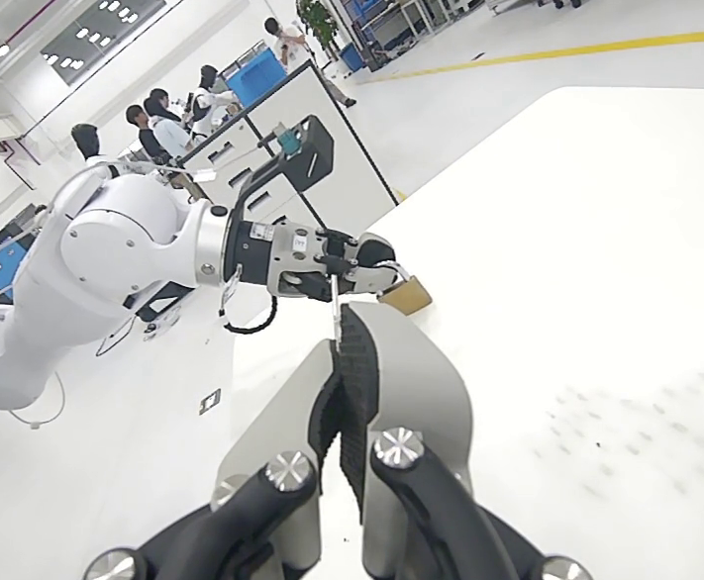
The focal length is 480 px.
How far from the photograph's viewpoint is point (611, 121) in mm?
547

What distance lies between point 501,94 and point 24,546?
4.142 m

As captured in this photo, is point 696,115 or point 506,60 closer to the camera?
point 696,115

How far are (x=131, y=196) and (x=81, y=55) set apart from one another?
23.681 ft

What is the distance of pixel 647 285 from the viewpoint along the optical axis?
32.8 cm

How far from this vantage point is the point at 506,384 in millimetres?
330

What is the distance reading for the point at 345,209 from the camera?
247.4 centimetres

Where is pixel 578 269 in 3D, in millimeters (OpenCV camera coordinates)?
(181, -15, 384)

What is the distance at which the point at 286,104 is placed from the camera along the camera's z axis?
2166mm

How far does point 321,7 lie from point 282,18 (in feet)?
1.851

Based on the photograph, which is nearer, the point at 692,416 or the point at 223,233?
the point at 692,416

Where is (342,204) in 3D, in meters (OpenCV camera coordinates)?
(-0.031, -0.432, 2.464)

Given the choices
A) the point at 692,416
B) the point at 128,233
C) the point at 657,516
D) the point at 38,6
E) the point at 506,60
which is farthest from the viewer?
the point at 38,6

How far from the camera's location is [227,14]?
628.4cm

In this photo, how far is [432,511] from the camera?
7.6 cm

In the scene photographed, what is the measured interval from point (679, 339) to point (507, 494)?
134mm

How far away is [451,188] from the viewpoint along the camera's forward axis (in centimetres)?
68.0

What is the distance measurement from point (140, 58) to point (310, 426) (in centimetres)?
722.8

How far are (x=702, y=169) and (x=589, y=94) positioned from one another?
294mm

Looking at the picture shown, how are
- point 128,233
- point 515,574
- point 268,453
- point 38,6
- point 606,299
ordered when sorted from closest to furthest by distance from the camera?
point 515,574 → point 268,453 → point 606,299 → point 128,233 → point 38,6

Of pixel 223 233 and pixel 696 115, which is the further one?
pixel 696 115

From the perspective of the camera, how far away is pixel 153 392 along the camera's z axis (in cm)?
305.7

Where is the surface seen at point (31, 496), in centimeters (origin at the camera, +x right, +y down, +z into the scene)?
(-213.4, 137.0, 283.0)
